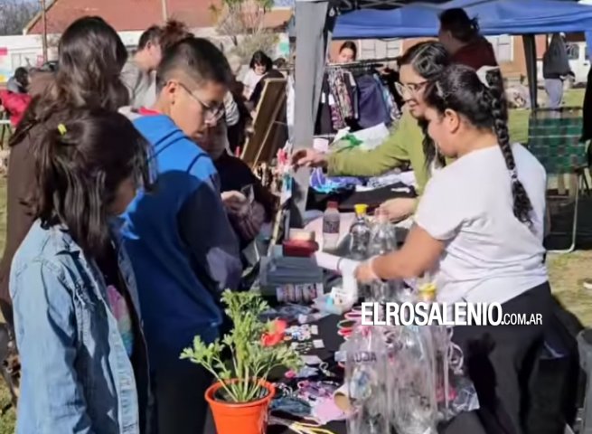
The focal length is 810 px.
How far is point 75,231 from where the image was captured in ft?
4.83

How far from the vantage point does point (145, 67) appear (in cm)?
439

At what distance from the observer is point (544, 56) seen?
40.9ft

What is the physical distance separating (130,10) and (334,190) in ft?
137

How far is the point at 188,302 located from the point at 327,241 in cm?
136

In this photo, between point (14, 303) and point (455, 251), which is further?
point (455, 251)

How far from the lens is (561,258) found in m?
6.13

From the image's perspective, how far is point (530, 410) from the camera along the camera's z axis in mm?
2119

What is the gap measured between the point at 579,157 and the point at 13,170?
15.6 feet

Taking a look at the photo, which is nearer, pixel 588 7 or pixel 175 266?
pixel 175 266

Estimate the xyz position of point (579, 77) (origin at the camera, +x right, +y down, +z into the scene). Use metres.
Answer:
(10.56, -5.20, 30.03)

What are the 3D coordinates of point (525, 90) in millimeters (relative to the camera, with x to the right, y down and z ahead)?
(5280, -2900, 18562)

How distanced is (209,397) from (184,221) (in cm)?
41

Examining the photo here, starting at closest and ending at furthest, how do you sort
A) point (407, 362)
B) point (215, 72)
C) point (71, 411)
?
point (71, 411) < point (407, 362) < point (215, 72)

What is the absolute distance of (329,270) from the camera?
285cm

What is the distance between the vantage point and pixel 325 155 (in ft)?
13.6

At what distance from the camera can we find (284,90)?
755 cm

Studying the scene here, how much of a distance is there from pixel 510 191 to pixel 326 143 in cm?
380

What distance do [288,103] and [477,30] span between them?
3668 millimetres

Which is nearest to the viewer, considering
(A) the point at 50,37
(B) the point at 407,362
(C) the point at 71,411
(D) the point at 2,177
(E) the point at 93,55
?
(C) the point at 71,411

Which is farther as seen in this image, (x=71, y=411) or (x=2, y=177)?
(x=2, y=177)

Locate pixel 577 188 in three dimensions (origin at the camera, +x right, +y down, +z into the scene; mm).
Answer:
(2258, -228, 6461)

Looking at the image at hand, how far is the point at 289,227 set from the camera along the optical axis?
3881 mm
